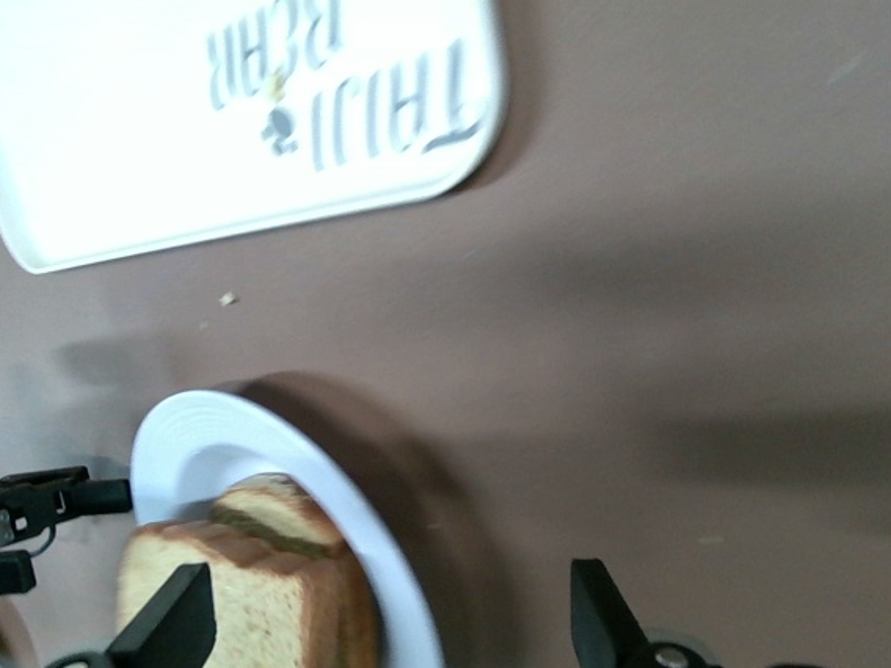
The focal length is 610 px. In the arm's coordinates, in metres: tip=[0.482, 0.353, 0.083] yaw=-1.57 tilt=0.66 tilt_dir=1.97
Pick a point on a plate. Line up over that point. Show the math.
Plate: at (190, 432)
Spot straight below the gripper: (533, 444)
Gap right in the picture ≈ -0.170 m
Gap up in the picture ≈ -0.032 m
Picture right, in the arm's axes = (cos(yaw), sin(yaw)) = (cos(-1.57), sin(-1.57)) = (0.001, -1.000)
Picture up, in the arm's axes = (-sin(yaw), cos(yaw)) = (1.000, 0.001)
Move = gap right × picture right + gap up × picture up = -0.170 × (0.001, -1.000) + (-0.032) × (1.000, 0.001) = (-0.032, 0.170) m
Target = tip + move = (0.482, 0.353) + (-0.032, 0.170) = (0.450, 0.523) m
Length of the move = √((-0.032)² + 0.170²) = 0.173 m
Lined up before the move (within 0.02 m)? 0.173 ≥ 0.02, so no
